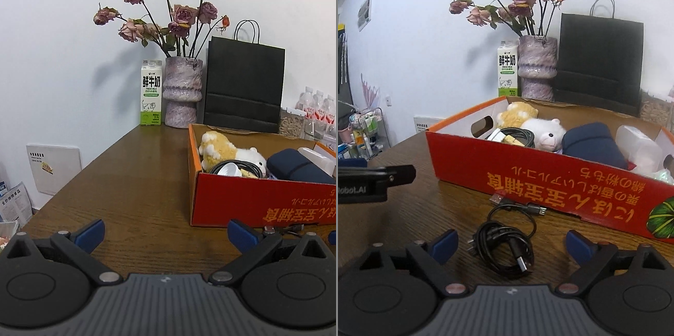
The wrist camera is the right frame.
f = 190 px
Q: How far away from the viewer does the red box at [564, 191] sit?
A: 17.2 cm
Q: Which is closer to where the photo was taken from, pixel [531, 245] or the navy pouch at [593, 145]?
A: pixel [531, 245]
Q: Distance from camera to pixel [381, 84] minus distance to the worktop at [409, 220]: what is it?
A: 109.2 cm
Q: Tell me which of pixel [664, 114] and pixel [410, 196] is more distant from the lens.
A: pixel [664, 114]
Q: Need the farther of pixel [493, 183] and pixel [623, 99] from the camera.
A: pixel [623, 99]
Q: If I drew a straight line from the navy pouch at [593, 145] to the red box at [564, 191], how long would it be?
A: 7.5 cm
